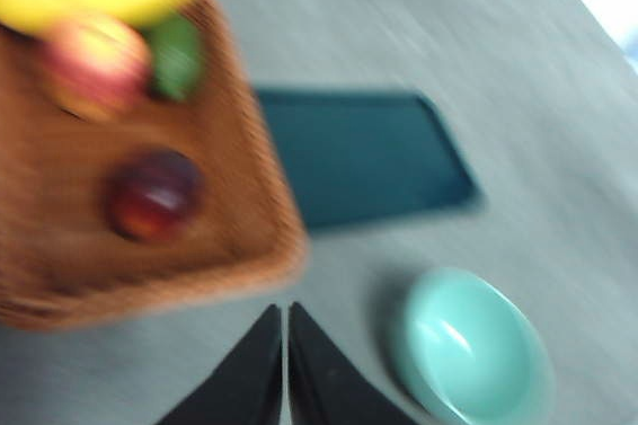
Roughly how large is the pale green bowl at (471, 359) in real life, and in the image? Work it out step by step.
True size ≈ 16.2 cm
Edge pixels: (400, 306), (548, 411)
Size in pixels = √((548 - 400)² + (411 - 306)²) = 181 px
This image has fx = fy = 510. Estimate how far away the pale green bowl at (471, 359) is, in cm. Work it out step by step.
Depth = focal length × true size / size in pixels = 510 × 16.2 / 181 = 45.6 cm
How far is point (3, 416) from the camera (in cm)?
29.0
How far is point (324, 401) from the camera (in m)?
0.08
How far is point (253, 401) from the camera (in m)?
0.08
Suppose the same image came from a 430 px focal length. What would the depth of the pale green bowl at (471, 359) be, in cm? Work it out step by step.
Depth = focal length × true size / size in pixels = 430 × 16.2 / 181 = 38.5 cm
